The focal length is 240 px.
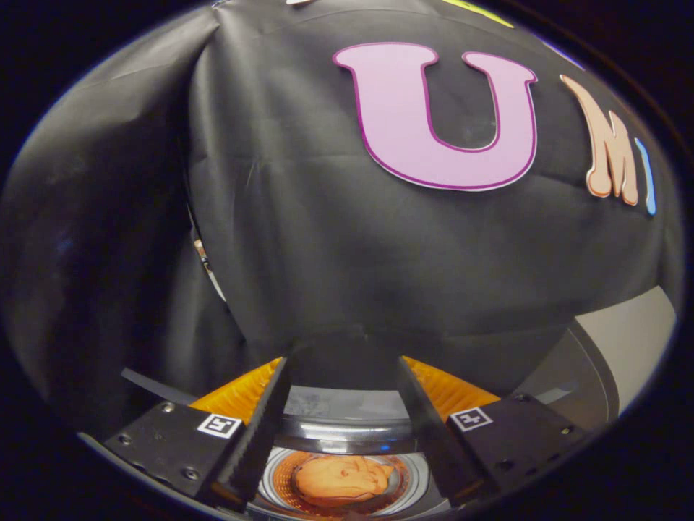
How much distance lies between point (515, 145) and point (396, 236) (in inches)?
7.78

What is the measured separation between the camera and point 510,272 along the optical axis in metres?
0.264

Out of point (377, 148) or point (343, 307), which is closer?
point (377, 148)

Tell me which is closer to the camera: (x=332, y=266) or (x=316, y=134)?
(x=316, y=134)

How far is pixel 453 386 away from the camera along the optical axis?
0.094 m

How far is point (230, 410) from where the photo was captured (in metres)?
0.074

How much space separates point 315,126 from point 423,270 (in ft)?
0.776

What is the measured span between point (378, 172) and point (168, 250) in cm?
28.7

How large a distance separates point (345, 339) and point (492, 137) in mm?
366

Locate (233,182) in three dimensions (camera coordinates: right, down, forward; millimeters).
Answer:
(-140, -112, 256)

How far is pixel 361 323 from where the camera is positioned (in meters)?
0.337

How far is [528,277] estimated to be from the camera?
0.260 meters

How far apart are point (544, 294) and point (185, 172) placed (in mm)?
554

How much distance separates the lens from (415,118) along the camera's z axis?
20.1 cm

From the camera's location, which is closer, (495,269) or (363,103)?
(363,103)

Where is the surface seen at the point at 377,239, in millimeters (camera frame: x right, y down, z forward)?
(36, -28, 280)

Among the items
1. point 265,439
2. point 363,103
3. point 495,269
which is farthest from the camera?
point 495,269

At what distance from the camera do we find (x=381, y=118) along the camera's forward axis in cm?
20.7

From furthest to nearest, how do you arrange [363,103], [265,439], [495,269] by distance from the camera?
[495,269] > [363,103] > [265,439]

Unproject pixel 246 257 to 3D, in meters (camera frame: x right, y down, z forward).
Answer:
(-0.136, -0.006, 0.301)

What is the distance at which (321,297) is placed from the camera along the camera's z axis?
32.7 cm

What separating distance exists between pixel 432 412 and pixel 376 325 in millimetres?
262

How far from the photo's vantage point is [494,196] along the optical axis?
225 mm
